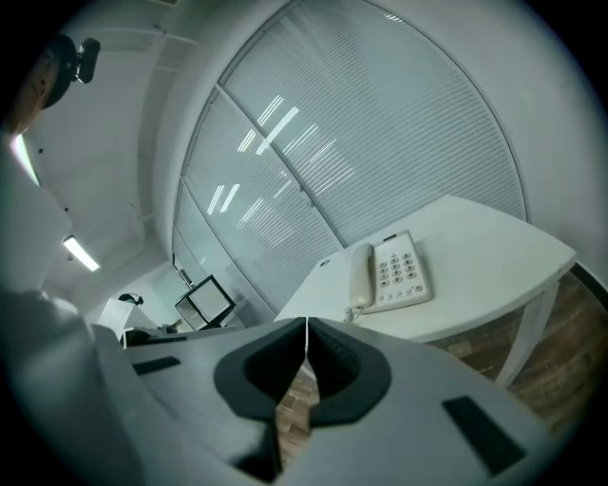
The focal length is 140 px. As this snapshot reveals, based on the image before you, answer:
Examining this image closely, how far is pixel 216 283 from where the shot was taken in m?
1.497

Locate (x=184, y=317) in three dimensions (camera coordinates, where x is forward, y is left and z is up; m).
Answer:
(1.518, 1.682, -1.049)

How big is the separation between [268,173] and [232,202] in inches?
18.12

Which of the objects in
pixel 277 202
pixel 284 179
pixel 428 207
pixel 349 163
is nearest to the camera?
pixel 428 207

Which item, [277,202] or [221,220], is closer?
[277,202]

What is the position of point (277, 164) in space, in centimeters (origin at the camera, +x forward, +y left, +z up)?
(79.3, 16.4, 46.9)

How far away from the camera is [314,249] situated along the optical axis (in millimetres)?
926

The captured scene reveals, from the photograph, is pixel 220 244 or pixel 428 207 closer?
pixel 428 207

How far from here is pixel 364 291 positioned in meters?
0.279

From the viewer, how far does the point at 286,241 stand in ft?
3.303

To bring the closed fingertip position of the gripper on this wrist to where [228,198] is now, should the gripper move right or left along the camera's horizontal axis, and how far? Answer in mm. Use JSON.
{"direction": "left", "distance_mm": 642}

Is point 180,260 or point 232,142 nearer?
point 232,142

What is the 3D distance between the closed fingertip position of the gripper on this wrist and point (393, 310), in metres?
0.243

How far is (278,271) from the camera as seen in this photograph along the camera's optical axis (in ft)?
3.862

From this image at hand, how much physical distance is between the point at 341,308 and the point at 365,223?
0.513m

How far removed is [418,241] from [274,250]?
929 millimetres

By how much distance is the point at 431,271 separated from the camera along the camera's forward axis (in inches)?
10.07

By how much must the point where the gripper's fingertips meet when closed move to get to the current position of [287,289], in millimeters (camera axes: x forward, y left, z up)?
(1121, 151, -367)

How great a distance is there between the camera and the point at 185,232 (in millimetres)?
1859

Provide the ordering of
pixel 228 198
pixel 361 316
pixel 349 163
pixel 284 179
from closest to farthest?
pixel 361 316, pixel 349 163, pixel 284 179, pixel 228 198

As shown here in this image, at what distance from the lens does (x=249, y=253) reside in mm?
1261

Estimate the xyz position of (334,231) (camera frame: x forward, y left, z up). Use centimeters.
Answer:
(82.6, -17.3, 6.7)

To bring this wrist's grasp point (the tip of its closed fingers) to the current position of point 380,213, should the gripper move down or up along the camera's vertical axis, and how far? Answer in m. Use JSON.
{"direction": "up", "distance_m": 0.202}

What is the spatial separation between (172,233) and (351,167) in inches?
130.44

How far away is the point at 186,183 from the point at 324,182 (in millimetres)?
1664

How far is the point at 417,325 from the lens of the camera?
7.13 inches

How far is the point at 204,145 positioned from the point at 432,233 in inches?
66.29
